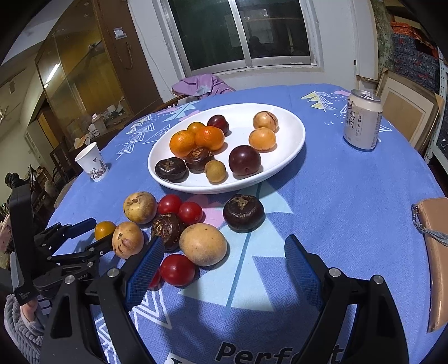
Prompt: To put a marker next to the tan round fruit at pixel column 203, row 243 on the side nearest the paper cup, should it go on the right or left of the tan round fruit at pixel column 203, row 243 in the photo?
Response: left

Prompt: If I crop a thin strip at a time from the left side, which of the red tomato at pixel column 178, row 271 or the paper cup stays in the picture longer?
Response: the red tomato

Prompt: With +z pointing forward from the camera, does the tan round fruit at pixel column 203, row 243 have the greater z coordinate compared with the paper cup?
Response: no

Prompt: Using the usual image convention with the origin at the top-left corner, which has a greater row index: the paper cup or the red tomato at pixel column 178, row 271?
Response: the red tomato

